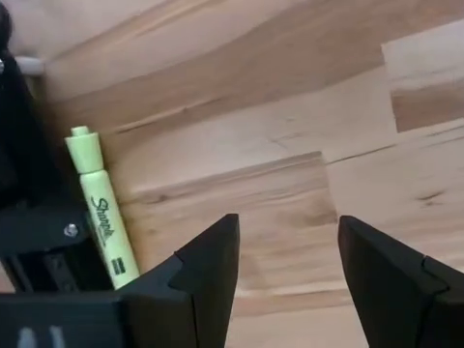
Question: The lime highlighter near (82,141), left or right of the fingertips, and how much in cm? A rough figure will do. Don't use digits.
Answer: Thirteen centimetres to the left.

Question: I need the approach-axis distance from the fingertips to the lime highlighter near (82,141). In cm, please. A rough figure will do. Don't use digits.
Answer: Nine centimetres.

